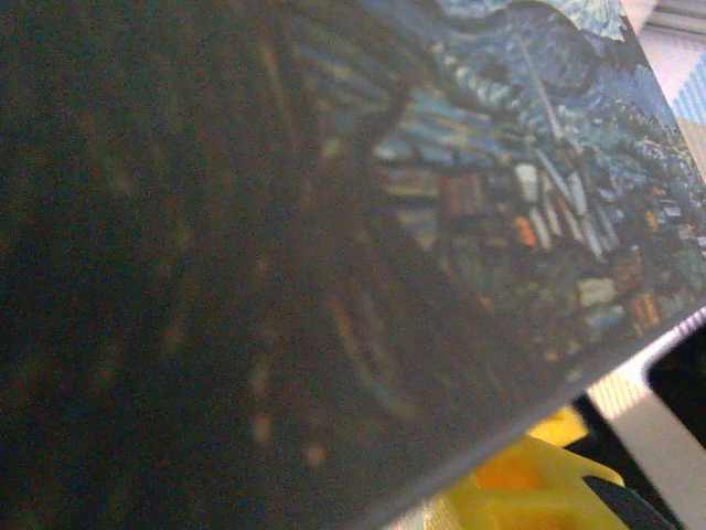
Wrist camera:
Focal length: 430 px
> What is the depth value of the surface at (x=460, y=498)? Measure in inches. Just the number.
2.3
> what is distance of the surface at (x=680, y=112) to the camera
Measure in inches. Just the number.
23.5
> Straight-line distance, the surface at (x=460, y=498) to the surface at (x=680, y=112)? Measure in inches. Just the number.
29.3
